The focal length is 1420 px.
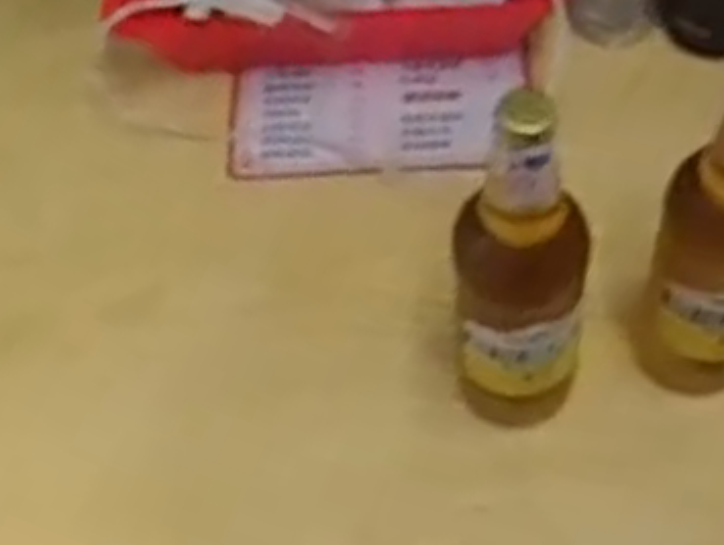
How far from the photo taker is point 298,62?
3.041 feet

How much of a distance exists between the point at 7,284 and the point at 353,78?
0.26 metres

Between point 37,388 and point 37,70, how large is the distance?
9.40 inches

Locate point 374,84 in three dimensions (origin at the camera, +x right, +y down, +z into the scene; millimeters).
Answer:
(8, -125, 938)

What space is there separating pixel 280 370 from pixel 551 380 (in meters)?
0.17

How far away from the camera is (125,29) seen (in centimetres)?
90.2

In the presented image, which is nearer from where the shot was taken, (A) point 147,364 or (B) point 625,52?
(A) point 147,364

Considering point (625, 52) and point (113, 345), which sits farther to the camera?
point (625, 52)

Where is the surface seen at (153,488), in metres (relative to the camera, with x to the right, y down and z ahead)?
(-0.119, 0.124, 0.828)

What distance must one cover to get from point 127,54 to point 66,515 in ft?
1.00

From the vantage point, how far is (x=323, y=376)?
2.810 feet

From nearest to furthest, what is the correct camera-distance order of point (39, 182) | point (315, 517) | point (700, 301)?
point (700, 301) → point (315, 517) → point (39, 182)

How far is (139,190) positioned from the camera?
90.4 cm

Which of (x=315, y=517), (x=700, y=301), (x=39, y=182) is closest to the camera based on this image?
(x=700, y=301)

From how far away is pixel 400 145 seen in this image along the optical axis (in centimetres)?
93.0

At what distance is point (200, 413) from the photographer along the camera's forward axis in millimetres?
846

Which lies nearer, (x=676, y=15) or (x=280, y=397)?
(x=280, y=397)

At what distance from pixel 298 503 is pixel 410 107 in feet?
0.90

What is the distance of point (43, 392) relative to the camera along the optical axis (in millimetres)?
854

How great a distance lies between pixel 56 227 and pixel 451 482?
0.30 meters

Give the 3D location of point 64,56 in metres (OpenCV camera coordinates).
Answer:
(-0.202, -0.147, 0.969)

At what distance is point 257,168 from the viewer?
36.60 inches

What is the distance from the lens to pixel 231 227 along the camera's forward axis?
0.90 meters
